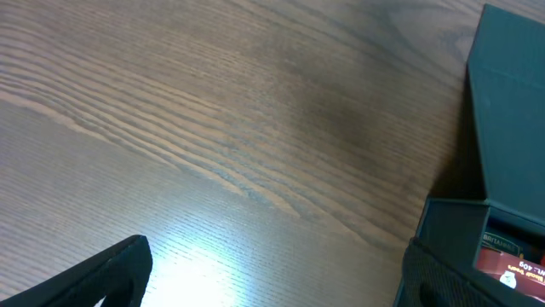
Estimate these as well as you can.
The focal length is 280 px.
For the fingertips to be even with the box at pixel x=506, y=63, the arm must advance 25.8 centimetres.
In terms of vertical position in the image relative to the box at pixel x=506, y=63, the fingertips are further down.
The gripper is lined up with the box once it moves 26.6 centimetres right and 2.7 centimetres up.
